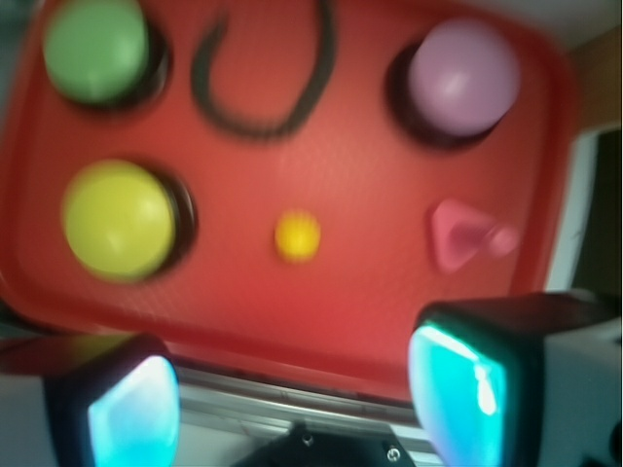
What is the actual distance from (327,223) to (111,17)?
0.19m

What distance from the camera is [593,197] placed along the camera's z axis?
22.4 cm

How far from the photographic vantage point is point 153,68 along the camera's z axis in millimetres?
203

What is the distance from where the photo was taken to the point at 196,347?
8.95 inches

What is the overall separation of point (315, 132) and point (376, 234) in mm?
84

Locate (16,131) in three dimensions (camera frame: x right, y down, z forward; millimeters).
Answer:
(-199, -76, 209)

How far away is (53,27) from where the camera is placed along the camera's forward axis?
0.18m

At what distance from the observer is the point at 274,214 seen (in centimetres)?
22.4

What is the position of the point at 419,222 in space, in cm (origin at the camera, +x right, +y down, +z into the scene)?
(8.8, -1.1, 22.9)

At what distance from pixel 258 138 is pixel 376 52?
0.344ft

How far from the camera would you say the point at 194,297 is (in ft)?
0.74

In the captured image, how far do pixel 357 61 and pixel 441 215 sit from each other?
0.12 metres

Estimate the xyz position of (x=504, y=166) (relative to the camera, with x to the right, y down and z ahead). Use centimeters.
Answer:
(15.2, -5.2, 22.6)

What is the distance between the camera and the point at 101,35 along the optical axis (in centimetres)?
18.2

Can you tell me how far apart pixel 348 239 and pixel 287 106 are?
10.2 cm

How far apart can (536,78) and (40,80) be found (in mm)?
363

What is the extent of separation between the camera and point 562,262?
23.2 cm

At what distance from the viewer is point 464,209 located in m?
0.23
